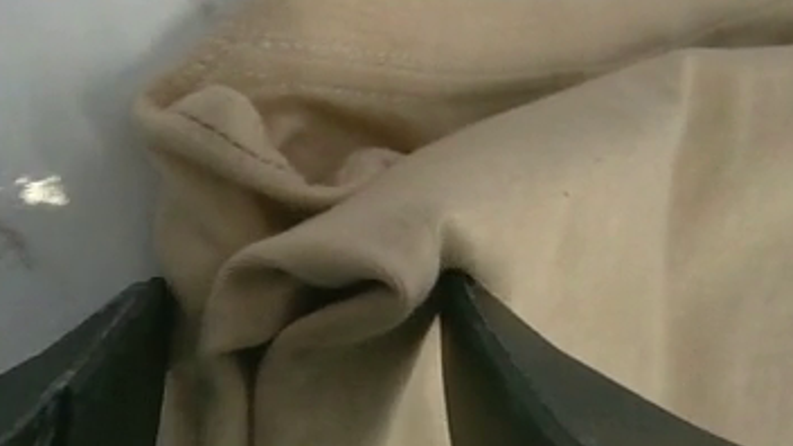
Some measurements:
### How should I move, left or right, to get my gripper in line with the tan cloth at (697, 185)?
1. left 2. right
2.

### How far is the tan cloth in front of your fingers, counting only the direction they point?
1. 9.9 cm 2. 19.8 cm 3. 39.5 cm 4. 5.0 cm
4.

